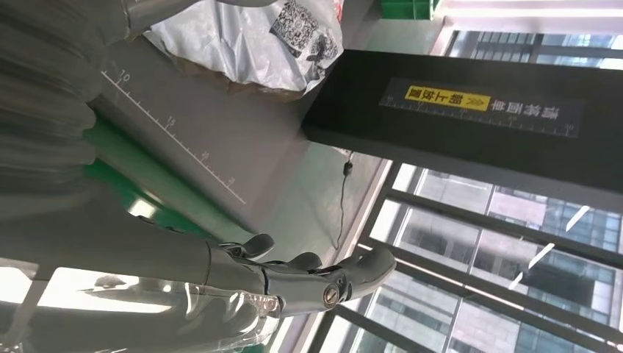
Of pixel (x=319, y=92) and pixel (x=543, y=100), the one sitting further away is pixel (x=319, y=92).
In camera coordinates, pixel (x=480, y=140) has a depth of 32 cm.
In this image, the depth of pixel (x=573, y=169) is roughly 28 cm.
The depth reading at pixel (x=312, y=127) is 39 cm.
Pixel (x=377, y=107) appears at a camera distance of 38 cm.
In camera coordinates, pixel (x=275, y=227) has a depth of 47 cm.
